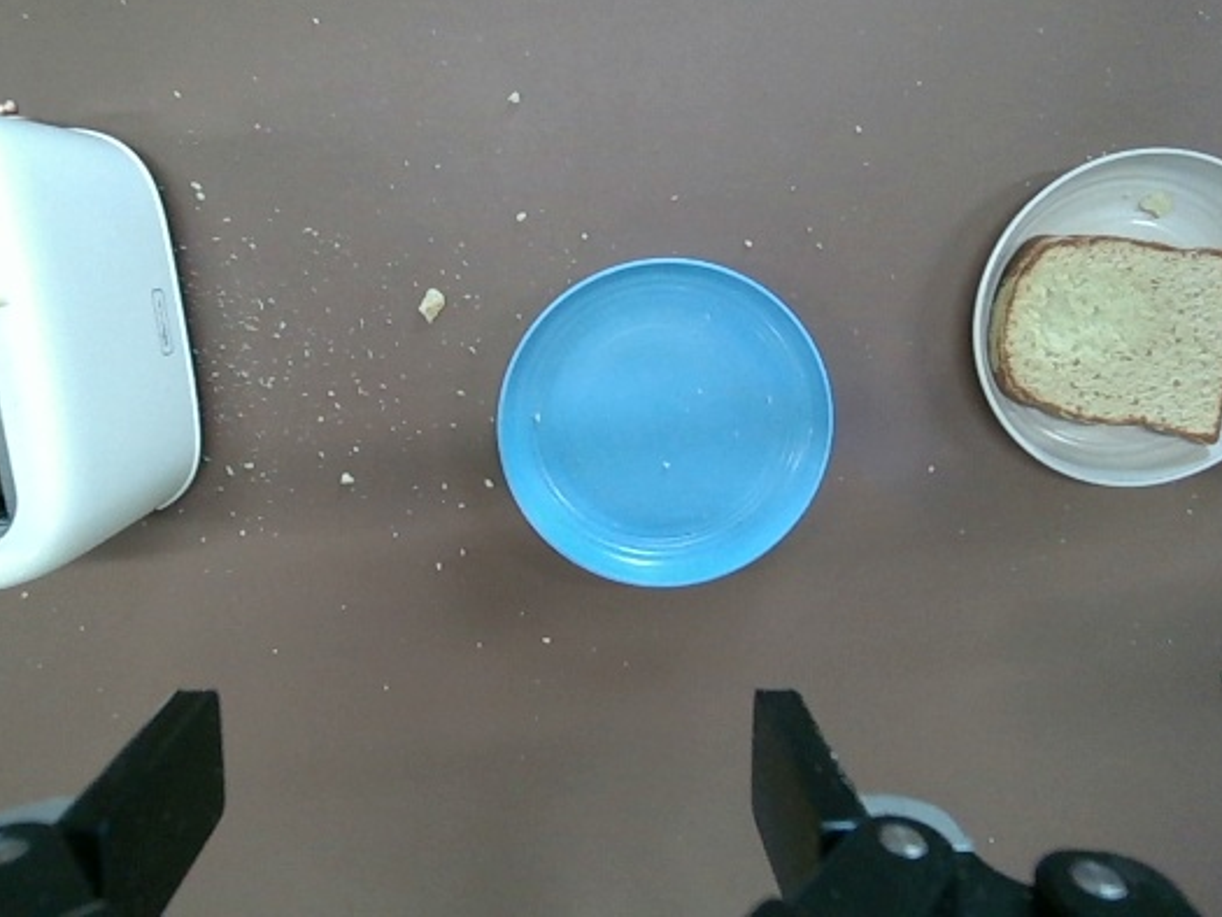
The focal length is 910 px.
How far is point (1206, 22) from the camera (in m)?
0.517
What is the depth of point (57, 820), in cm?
11.3
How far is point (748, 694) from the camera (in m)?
0.579
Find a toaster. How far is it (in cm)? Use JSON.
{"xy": [5, 247], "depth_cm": 38.6}
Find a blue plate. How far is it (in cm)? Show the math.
Pixel: (666, 415)
Opposite edges: (515, 497), (813, 348)
Size in the image = sqrt((813 - 515)^2 + (497 - 348)^2) = 333 px
Real size ≈ 19.6 cm
Depth = focal length * real size / size in the image = 910 * 19.6 / 333 = 53.6 cm
